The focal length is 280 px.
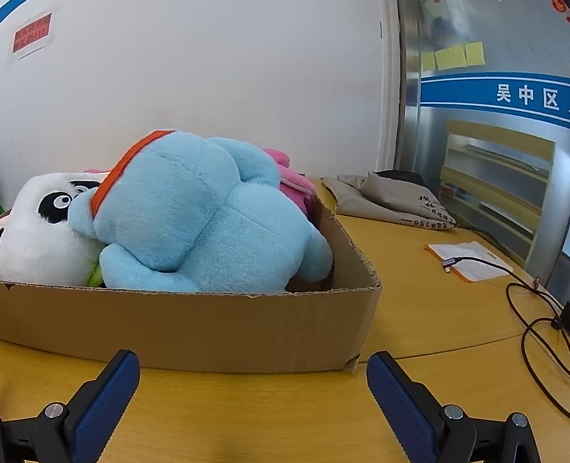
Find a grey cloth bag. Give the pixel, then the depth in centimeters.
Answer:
(395, 201), 57.9 centimeters

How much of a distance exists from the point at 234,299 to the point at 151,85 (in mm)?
881

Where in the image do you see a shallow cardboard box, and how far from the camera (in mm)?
(176, 325), 148 mm

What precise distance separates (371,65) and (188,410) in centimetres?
101.7

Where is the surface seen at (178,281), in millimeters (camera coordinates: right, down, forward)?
(-68, 31, 164)

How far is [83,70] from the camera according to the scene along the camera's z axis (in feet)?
2.148

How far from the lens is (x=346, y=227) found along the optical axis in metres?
0.494

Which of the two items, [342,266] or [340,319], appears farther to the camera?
[342,266]

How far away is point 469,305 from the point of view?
28.9 centimetres

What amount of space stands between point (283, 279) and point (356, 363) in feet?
0.274

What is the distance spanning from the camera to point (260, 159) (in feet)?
0.833

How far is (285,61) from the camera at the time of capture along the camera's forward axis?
2.509ft

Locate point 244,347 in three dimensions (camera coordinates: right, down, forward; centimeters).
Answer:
(-2.5, 7.3, 16.2)

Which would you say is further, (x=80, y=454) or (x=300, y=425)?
(x=300, y=425)

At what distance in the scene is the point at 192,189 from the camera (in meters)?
0.169

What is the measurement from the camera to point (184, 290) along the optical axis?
0.530ft

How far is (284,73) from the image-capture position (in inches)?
30.75

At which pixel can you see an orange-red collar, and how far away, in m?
[120,171], 0.155 m

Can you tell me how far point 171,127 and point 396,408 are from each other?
36.18 inches

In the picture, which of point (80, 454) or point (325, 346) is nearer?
point (80, 454)
